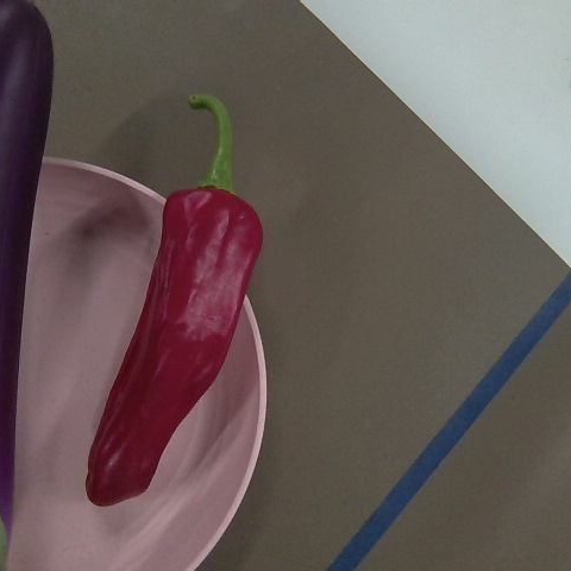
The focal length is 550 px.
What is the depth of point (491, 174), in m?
0.419
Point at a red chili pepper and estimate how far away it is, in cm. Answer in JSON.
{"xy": [212, 232], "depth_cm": 21.5}
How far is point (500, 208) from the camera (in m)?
0.300
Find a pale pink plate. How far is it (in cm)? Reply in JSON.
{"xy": [95, 234], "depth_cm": 25.8}
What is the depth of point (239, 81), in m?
0.289
